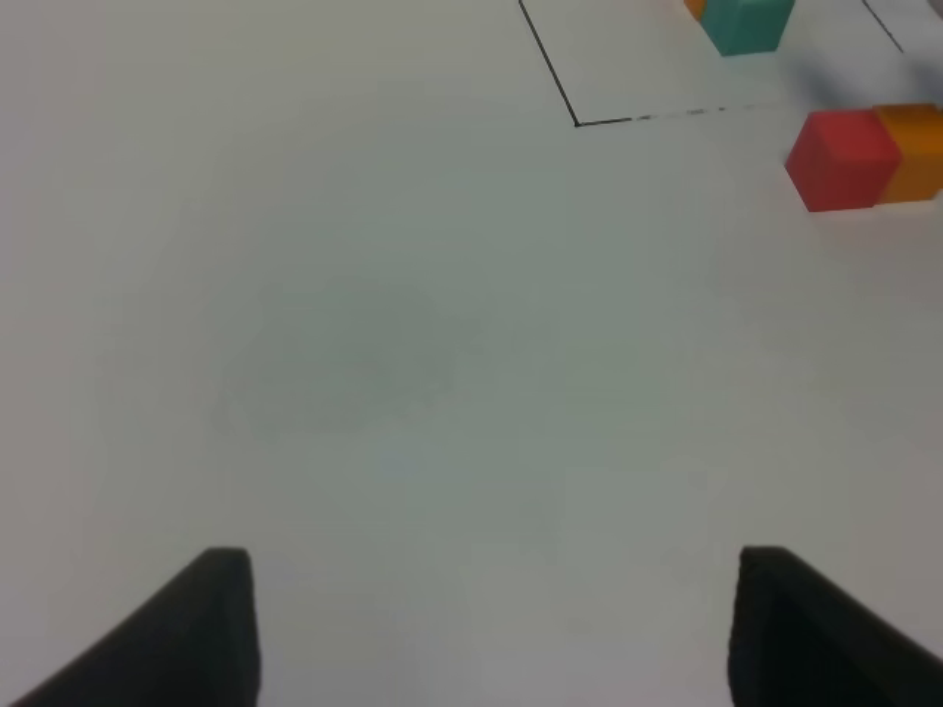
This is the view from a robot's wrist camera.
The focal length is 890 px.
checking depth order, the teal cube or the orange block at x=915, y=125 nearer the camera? the orange block
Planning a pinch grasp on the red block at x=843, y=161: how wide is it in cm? 6.1cm
